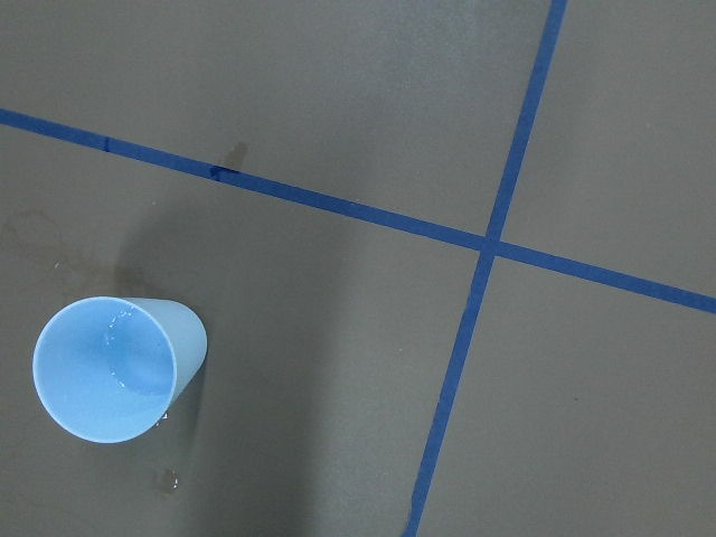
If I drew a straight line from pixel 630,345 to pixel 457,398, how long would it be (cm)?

11.9 cm.

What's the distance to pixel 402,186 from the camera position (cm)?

33.9 cm.

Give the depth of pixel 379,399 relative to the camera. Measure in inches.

13.7 in.

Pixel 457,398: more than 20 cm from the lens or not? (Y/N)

Y.

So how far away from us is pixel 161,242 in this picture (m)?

0.347 m.

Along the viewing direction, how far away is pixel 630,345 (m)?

0.339 m.

